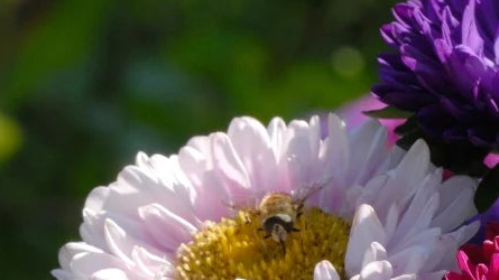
- I'm wondering how far the pale pink and white aster flower at (250, 267) is from the yellow disc floret at (264, 250). Answer in millimetres.
- 4 mm
